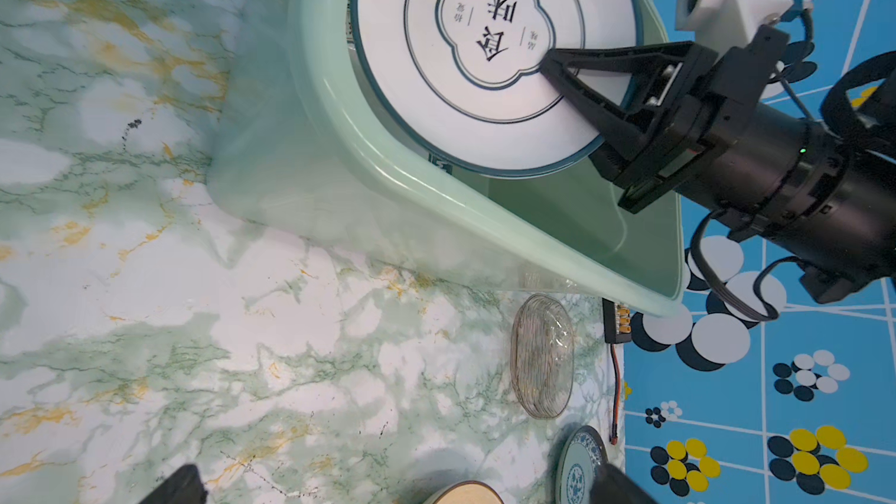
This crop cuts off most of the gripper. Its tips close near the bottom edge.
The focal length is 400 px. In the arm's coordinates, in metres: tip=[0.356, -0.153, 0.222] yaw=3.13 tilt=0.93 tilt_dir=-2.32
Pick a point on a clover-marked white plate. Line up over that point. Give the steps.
Clover-marked white plate: pixel (466, 3)
Spot straight below the gripper: (167, 391)
Offset right in the picture ~ 0.110 m
Offset up in the picture ~ 0.216 m
Picture right, in the arm's axes = (cos(yaw), sin(yaw)) = (cos(3.13), sin(3.13)) = (-1.000, 0.012)
Picture up, in the arm's axes = (-sin(yaw), cos(yaw)) = (-0.012, -1.000)
Move = offset right * picture right + offset up * picture up = 0.110 * (-1.000, 0.012) + 0.216 * (-0.012, -1.000) = (-0.113, -0.215) m
New position = tip + move = (0.356, -0.153) + (-0.113, -0.215) = (0.243, -0.368) m
Distance to move = sqrt((-0.113)**2 + (-0.215)**2) = 0.243 m
Lined up to begin with (within 0.02 m)? 0.243 >= 0.02, so no
